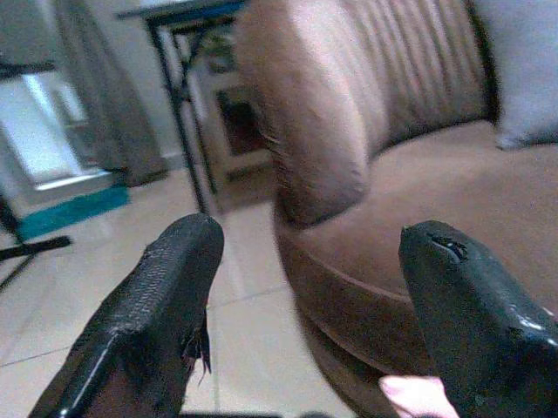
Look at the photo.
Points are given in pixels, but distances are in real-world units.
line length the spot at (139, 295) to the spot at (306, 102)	415 mm.
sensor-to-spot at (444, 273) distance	76 mm.
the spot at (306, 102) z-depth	447 mm.
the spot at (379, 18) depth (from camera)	672 mm.
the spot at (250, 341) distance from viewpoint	810 mm.
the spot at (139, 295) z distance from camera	63 mm.
